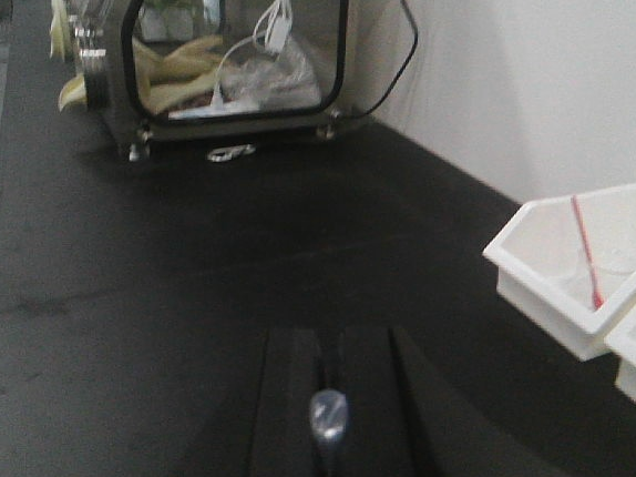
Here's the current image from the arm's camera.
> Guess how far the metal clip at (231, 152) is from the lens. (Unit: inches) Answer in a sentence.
From the lens, the metal clip at (231, 152) is about 40.2 inches away.
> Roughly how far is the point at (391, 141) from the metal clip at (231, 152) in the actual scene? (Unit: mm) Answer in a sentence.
The actual distance between the point at (391, 141) and the metal clip at (231, 152) is close to 338 millimeters.
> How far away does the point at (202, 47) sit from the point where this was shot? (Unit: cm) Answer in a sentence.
From the lens, the point at (202, 47) is about 105.3 centimeters away.
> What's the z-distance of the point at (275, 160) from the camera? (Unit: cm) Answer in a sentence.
The point at (275, 160) has a depth from the camera of 101.1 centimeters.
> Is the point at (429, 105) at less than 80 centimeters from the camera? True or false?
false
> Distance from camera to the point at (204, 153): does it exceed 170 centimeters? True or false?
false
